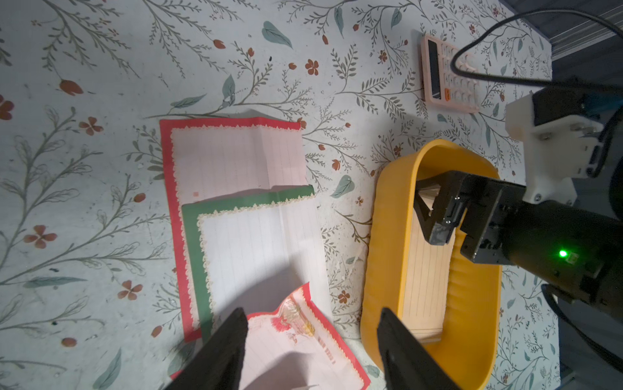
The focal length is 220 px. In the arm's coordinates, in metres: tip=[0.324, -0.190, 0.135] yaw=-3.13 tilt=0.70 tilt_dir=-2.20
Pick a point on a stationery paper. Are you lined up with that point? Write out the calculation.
Stationery paper: at (256, 248)
Going straight down, the gripper lands at: (254, 264)
Gap right in the picture ~ 0.001 m
Gap up in the picture ~ 0.013 m
Picture right, in the arm's axes = (cos(yaw), sin(yaw)) = (cos(-3.13), sin(-3.13)) = (-1.000, -0.012)
Picture up, in the arm's axes = (-sin(yaw), cos(yaw)) = (0.012, -1.000)
Move = gap right * picture right + gap up * picture up = 0.001 * (-1.000, -0.012) + 0.013 * (0.012, -1.000) = (-0.001, -0.013) m
Target = tip + move = (0.324, -0.190) + (-0.001, -0.013) = (0.323, -0.203) m
Length of the move = sqrt((-0.001)**2 + (-0.013)**2) = 0.013 m
Lined up (within 0.02 m)? 0.013 < 0.02, so yes
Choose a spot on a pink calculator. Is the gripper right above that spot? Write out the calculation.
Pink calculator: at (448, 90)
Going straight down, the gripper lands at: (254, 264)
Gap right in the picture ~ 0.261 m
Gap up in the picture ~ 0.201 m
Picture right, in the arm's axes = (cos(yaw), sin(yaw)) = (cos(-3.13), sin(-3.13)) = (-1.000, -0.012)
Picture up, in the arm's axes = (-sin(yaw), cos(yaw)) = (0.012, -1.000)
Move = gap right * picture right + gap up * picture up = 0.261 * (-1.000, -0.012) + 0.201 * (0.012, -1.000) = (-0.259, -0.204) m
Target = tip + move = (0.324, -0.190) + (-0.259, -0.204) = (0.065, -0.394) m
Length of the move = sqrt((-0.259)**2 + (-0.204)**2) = 0.330 m
Lined up (within 0.02 m)? 0.330 >= 0.02, so no
